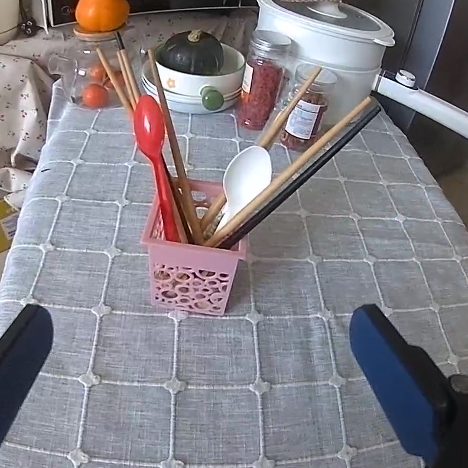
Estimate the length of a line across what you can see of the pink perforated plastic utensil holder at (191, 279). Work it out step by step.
Physical span ≈ 7.3 cm
Edges: (147, 248), (232, 281)
Span in pixels = √((232 - 147)² + (281 - 248)²) = 91 px
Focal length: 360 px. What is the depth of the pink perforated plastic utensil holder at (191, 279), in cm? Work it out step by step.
Depth = focal length × physical span / span in pixels = 360 × 7.3 / 91 = 28.9 cm
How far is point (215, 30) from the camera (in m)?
0.694
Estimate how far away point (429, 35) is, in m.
0.537
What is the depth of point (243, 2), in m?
0.650
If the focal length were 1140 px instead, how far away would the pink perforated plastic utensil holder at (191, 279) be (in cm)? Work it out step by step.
Depth = focal length × physical span / span in pixels = 1140 × 7.3 / 91 = 91.5 cm
